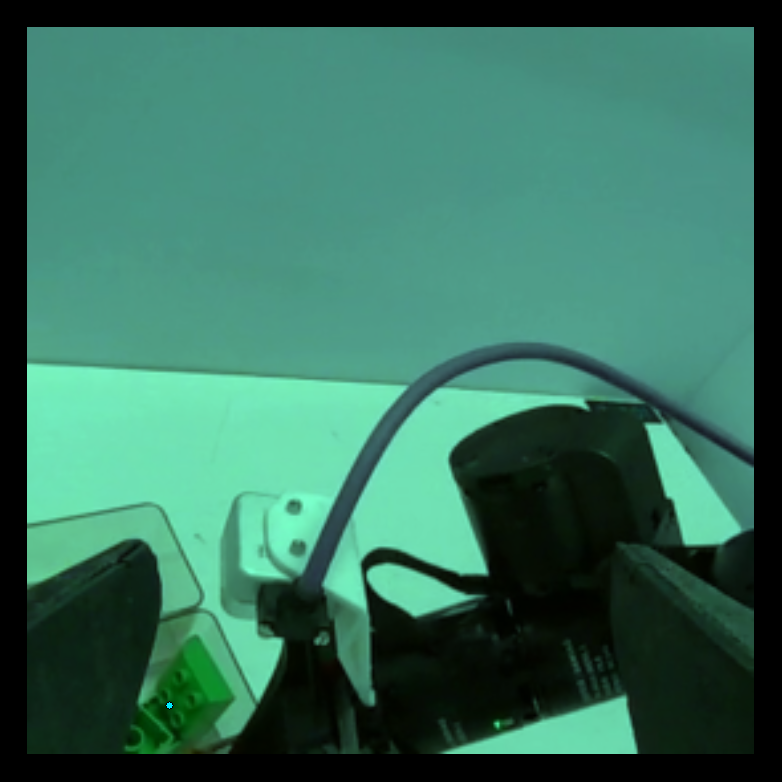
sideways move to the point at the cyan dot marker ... Left by 131 millimeters.
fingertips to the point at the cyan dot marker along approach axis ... 105 millimeters.
